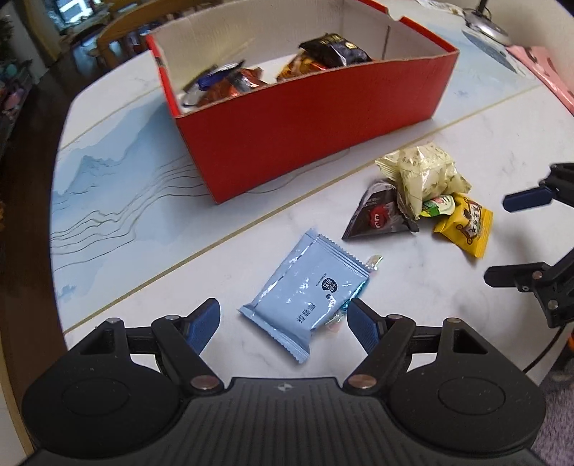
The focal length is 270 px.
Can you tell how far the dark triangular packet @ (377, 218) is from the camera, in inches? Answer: 8 in
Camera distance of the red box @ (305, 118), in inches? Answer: 8 in
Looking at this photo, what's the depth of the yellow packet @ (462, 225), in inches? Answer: 8 in
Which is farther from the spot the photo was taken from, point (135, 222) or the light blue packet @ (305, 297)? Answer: point (135, 222)
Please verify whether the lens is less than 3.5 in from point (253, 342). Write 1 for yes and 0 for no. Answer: 0
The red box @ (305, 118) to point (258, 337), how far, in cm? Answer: 17 cm
